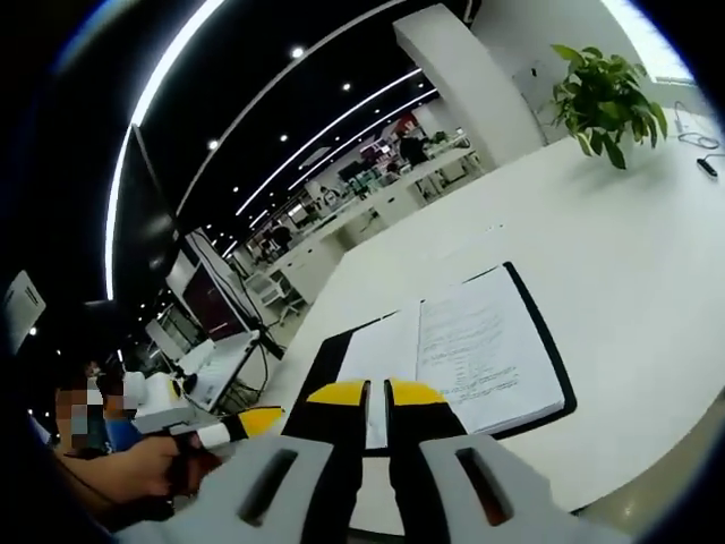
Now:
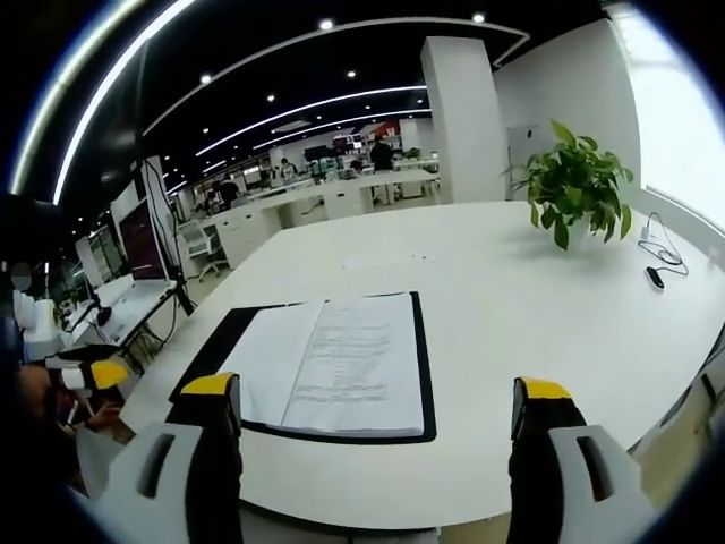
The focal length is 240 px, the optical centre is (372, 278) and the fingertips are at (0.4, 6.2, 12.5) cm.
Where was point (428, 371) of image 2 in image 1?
[550, 337]
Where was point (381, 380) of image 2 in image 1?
[507, 363]
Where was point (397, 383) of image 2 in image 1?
[525, 361]
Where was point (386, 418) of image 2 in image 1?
[525, 402]
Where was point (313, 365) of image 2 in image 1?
[429, 370]
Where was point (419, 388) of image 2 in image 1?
[548, 358]
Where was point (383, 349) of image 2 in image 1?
[497, 330]
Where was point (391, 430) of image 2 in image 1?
[533, 412]
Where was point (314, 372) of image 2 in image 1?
[433, 377]
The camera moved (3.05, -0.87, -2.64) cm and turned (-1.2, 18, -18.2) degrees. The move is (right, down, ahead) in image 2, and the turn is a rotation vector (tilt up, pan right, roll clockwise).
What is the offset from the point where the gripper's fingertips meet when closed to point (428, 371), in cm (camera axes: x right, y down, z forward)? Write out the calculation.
In image 1: (550, 337)
Lens distortion: too large to triangulate
Depth: about 31.9 cm
Right of the camera: about 8.1 cm
Down from the camera: about 13.4 cm
From the fingertips = (right, down, depth) - fingertips = (8.1, 13.4, 31.9) - (0.4, 6.2, 12.5) = (7.7, 7.2, 19.4) cm
Is that point where the fingertips would close? no
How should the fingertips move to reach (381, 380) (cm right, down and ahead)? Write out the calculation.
In image 1: (507, 363)
Lens distortion: too large to triangulate
Depth: about 31.0 cm
Right of the camera: about 1.3 cm
Down from the camera: about 14.1 cm
From the fingertips = (right, down, depth) - fingertips = (1.3, 14.1, 31.0) - (0.4, 6.2, 12.5) = (0.9, 7.9, 18.5) cm
Is that point where the fingertips would close? no
